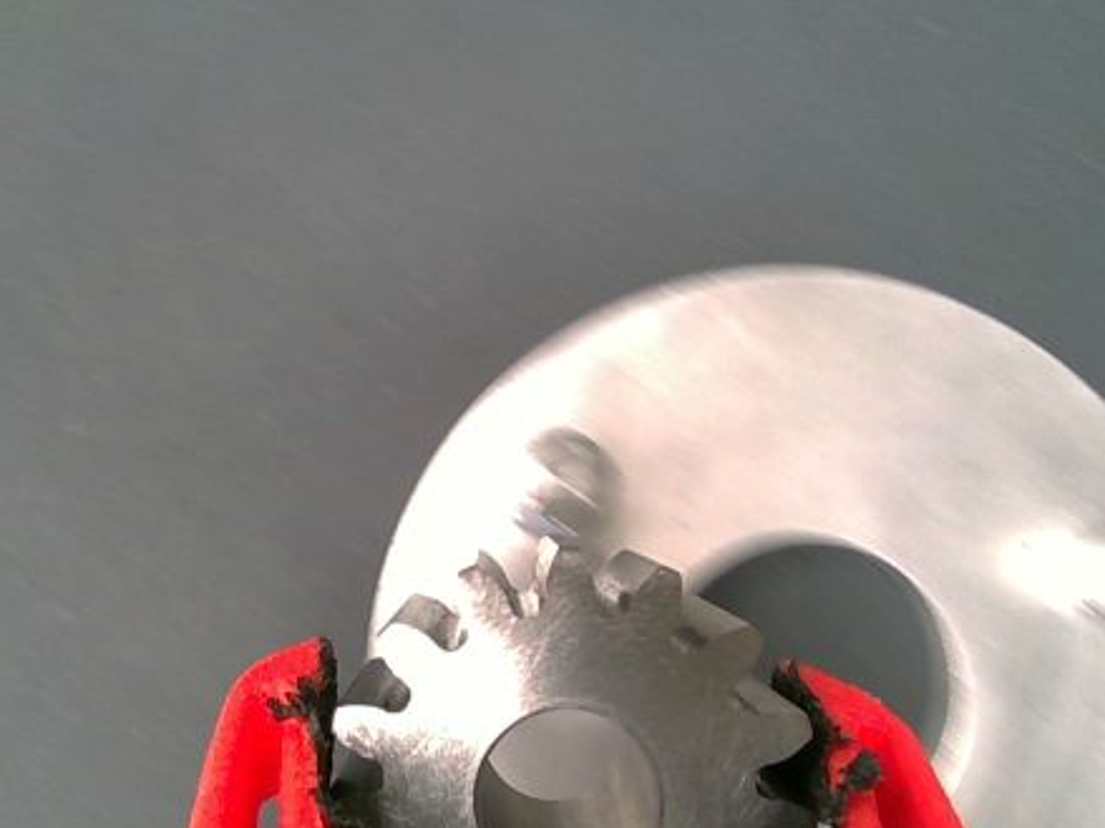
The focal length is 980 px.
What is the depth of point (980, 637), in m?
0.15
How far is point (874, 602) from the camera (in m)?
0.16
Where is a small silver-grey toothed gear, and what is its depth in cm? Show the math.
Pixel: (607, 643)
Opposite edges: (378, 790), (758, 790)
Size in pixels = 758 - 378 = 380 px
True size ≈ 3.1 cm
Depth = focal length · true size / size in pixels = 980 · 3.1 / 380 = 8.0 cm
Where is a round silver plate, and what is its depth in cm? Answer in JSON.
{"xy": [771, 408], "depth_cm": 15.2}
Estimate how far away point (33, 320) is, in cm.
16.0
